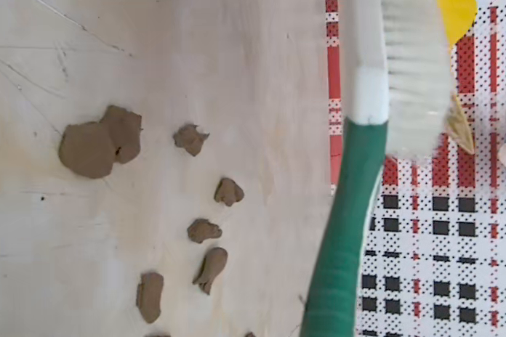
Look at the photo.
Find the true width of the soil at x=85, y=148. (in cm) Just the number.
2.5
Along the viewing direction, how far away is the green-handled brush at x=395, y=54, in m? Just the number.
0.126
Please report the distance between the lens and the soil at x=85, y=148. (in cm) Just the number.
22.7
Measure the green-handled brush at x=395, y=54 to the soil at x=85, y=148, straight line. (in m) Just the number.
0.165
